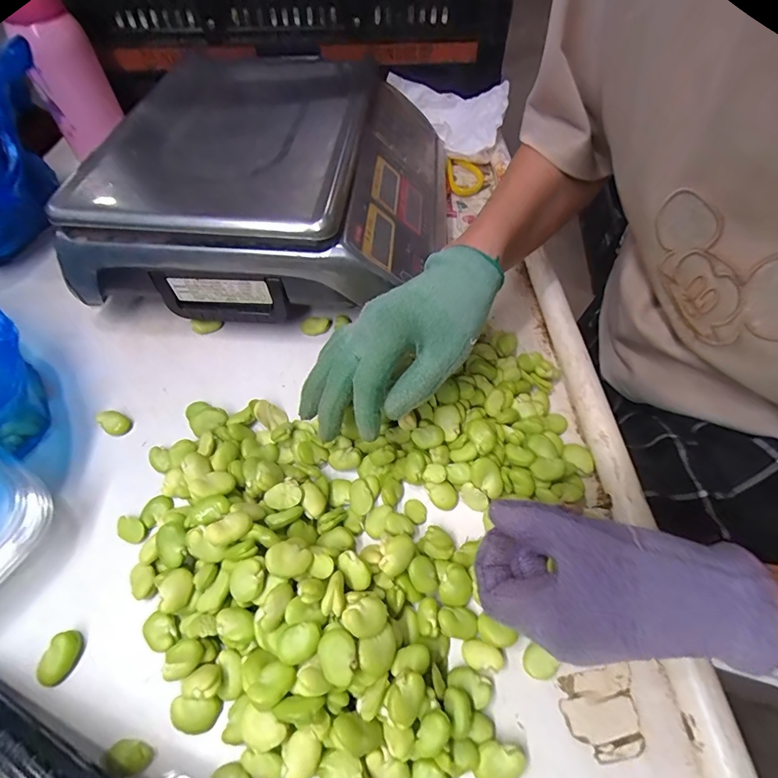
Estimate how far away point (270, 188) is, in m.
0.40
